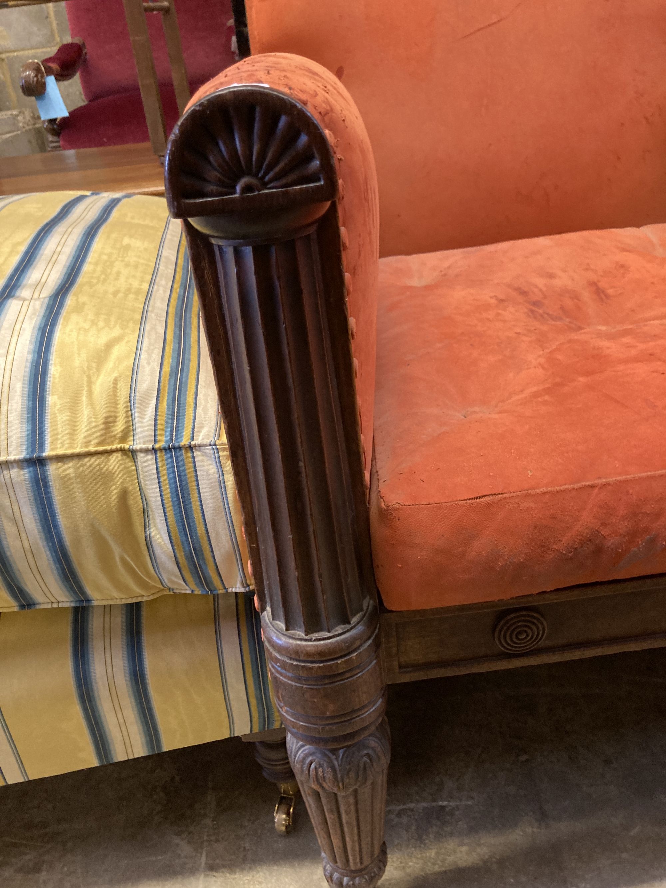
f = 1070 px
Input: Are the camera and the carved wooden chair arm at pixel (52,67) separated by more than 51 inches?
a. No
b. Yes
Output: b
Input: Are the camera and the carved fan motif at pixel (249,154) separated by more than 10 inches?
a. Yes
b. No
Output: a
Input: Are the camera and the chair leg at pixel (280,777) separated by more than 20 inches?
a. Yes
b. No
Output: a
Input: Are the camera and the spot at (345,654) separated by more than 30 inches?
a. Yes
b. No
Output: a
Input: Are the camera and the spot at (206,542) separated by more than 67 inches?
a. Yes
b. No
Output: b
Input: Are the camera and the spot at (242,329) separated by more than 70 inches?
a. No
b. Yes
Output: a
